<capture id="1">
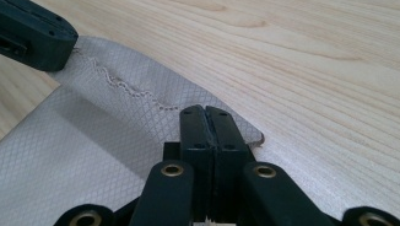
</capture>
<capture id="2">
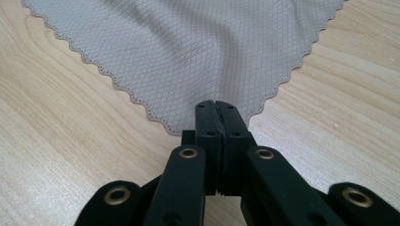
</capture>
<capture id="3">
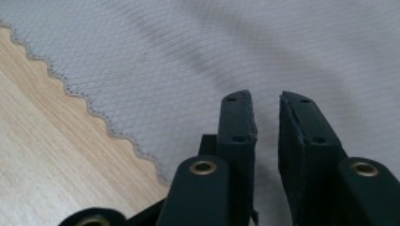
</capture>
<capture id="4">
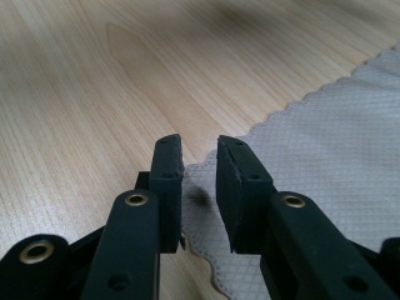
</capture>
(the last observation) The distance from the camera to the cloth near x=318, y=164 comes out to 136 mm.
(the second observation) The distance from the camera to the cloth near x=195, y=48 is 137 mm.
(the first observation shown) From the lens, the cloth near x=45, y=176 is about 142 mm away.
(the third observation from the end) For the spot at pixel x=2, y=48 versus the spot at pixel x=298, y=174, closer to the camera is the spot at pixel x=298, y=174.
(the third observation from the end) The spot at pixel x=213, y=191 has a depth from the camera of 81 mm.
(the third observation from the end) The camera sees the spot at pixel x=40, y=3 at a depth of 149 mm.
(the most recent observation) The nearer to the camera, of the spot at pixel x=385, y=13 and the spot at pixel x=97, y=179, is the spot at pixel x=97, y=179.
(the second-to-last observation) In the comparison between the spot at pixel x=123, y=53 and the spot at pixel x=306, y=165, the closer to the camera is the spot at pixel x=306, y=165.
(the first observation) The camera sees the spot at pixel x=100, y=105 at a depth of 121 mm.
